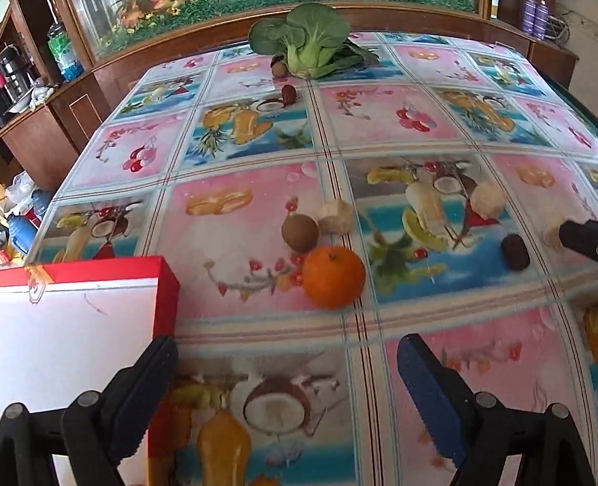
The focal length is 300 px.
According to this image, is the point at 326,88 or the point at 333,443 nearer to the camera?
the point at 333,443

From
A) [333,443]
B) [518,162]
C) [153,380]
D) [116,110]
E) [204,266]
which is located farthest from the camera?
[116,110]

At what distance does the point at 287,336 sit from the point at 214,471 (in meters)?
0.085

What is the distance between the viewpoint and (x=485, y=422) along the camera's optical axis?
0.184 ft

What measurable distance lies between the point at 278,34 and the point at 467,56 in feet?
1.101

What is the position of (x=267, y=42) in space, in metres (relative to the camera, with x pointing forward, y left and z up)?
(0.316, 0.037, 0.256)

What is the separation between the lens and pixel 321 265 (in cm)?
14.6

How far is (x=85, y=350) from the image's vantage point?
5.83 inches

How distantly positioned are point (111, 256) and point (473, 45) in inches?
26.01

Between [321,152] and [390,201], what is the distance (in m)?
0.076

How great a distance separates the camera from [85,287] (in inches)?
6.86

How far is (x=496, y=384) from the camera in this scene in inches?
4.83

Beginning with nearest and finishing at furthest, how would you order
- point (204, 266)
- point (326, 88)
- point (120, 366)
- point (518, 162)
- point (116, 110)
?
point (120, 366) < point (204, 266) < point (518, 162) < point (326, 88) < point (116, 110)

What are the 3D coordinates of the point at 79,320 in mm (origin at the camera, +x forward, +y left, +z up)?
(161, 152, -52)

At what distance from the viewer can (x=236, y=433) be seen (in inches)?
4.93

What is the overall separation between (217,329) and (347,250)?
0.085 m

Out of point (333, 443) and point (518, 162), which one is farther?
point (518, 162)

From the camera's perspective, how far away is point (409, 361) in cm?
9.4

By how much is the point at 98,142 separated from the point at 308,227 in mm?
319

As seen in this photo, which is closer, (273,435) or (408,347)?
(408,347)

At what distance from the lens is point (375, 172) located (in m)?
0.225

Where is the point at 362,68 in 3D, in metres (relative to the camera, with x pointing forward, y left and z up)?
(0.360, -0.090, 0.244)

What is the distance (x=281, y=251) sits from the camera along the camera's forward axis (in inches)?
7.47
